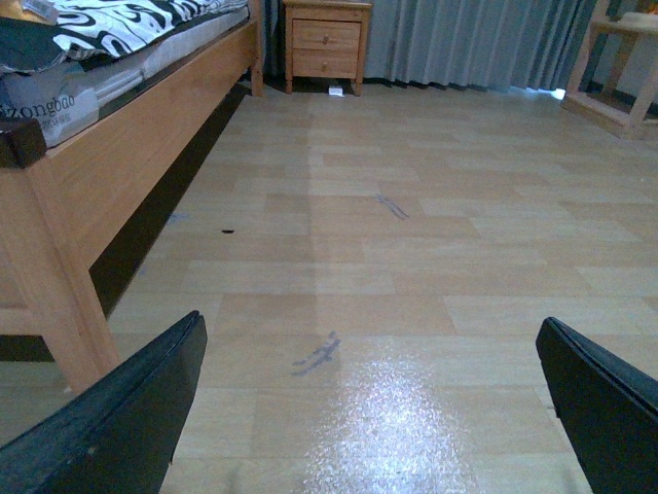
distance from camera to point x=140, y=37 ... 67.7 cm
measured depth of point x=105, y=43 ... 56.7 cm
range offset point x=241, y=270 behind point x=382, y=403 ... 30.0 cm
